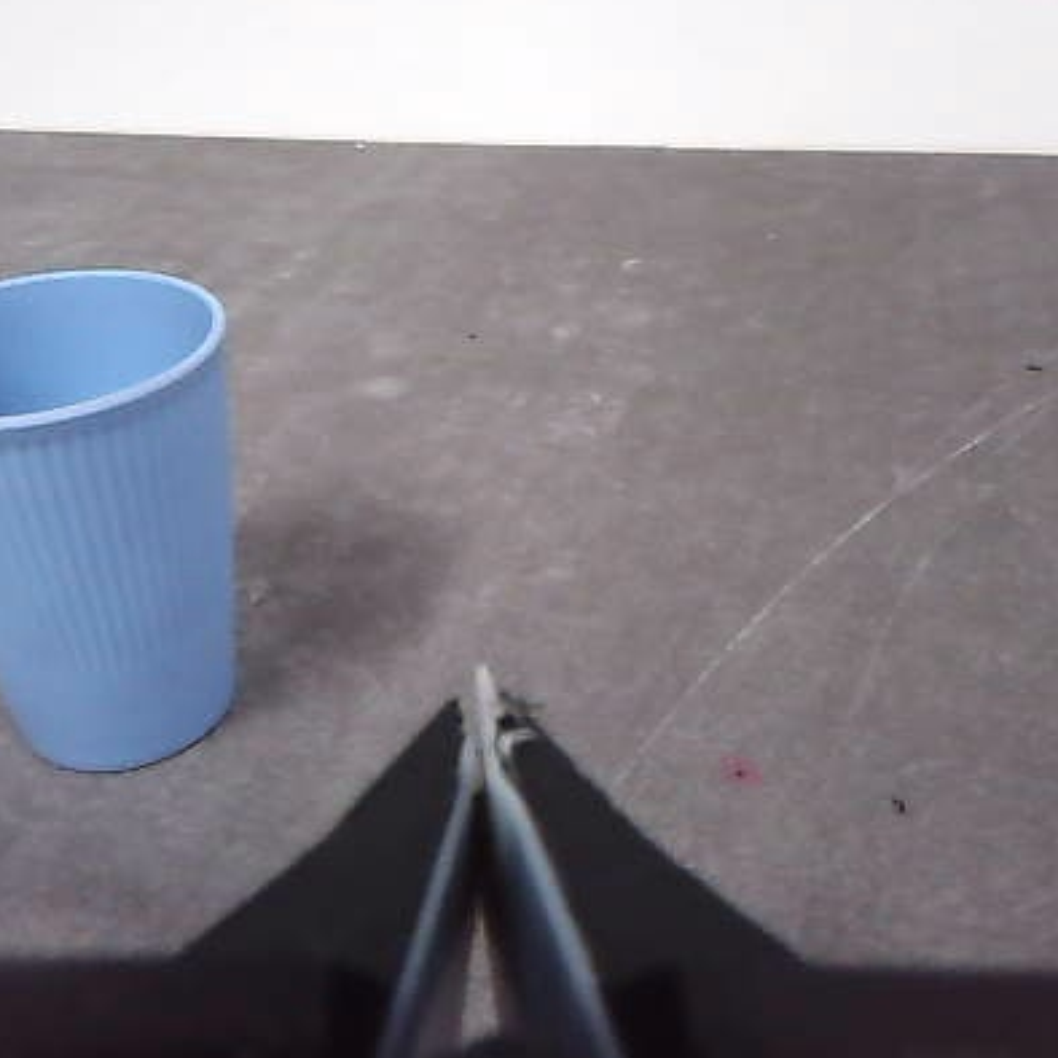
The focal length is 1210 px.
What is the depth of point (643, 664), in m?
0.329
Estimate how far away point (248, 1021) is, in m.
0.054
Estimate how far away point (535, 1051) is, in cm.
8.4
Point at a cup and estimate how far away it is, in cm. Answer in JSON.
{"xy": [106, 492], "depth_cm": 26.0}
